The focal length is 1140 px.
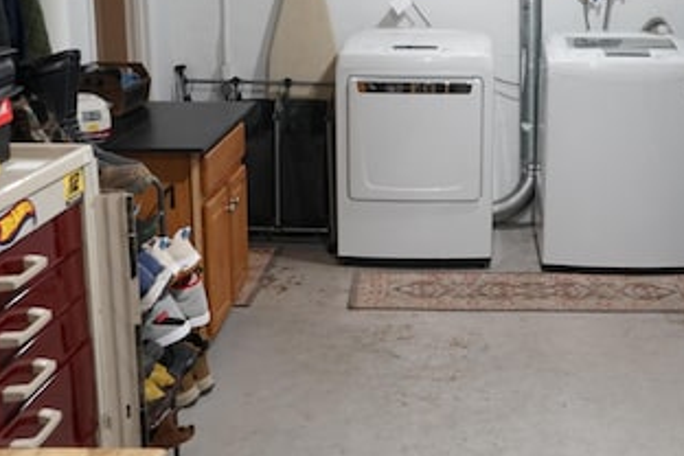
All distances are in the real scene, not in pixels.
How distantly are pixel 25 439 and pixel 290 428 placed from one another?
1.41 m

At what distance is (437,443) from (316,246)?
2197 mm

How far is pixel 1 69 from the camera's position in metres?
2.22

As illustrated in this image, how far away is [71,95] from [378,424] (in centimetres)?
135

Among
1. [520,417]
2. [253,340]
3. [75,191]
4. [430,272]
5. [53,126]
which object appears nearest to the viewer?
[75,191]

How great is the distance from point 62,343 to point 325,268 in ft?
9.11

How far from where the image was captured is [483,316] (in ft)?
14.8

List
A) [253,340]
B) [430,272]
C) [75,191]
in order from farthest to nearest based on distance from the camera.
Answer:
[430,272]
[253,340]
[75,191]

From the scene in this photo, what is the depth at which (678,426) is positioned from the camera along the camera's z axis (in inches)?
137

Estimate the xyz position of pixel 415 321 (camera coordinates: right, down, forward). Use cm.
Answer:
(29, 36, 446)

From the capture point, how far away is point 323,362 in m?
4.07

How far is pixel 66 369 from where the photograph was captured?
2.45m

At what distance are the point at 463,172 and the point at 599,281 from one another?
30.0 inches

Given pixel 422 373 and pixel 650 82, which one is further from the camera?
pixel 650 82

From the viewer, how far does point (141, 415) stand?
2.81 meters

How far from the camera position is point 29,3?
333 cm

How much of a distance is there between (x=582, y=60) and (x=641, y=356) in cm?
135

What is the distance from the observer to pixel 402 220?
16.6ft

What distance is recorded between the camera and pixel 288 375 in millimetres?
3959

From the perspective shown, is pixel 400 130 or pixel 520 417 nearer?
pixel 520 417

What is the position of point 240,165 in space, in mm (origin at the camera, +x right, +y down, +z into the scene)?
(-408, -254, 4671)

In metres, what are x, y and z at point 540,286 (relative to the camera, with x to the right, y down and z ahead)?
(0.85, 0.25, 4.86)

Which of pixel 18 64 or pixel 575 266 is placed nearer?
pixel 18 64
